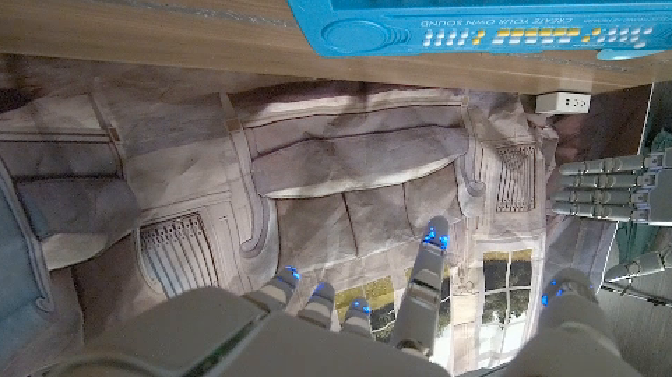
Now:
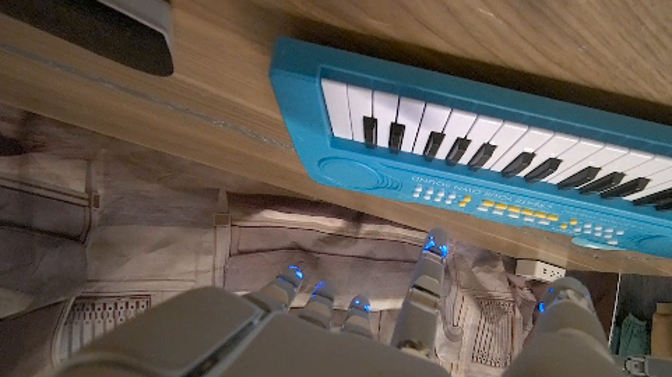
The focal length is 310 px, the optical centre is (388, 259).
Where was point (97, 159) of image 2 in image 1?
[95, 90]
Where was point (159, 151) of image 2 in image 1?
[148, 65]
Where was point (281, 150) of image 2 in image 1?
[272, 28]
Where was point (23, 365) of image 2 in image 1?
[126, 288]
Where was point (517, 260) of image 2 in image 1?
[537, 96]
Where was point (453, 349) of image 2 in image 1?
[477, 204]
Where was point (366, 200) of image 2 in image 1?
[368, 66]
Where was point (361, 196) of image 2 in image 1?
[363, 62]
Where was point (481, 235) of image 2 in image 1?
[495, 76]
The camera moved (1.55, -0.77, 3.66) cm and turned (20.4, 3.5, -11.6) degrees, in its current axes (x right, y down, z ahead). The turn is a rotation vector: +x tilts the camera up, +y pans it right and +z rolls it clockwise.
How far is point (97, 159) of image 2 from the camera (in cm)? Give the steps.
Same point in image 1: (95, 90)
Lens distortion: small, but non-square pixels can throw off triangulation
Depth: about 50.4 cm
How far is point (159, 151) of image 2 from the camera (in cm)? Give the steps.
Same point in image 1: (148, 65)
Lens distortion: small, but non-square pixels can throw off triangulation
Depth: about 54.3 cm
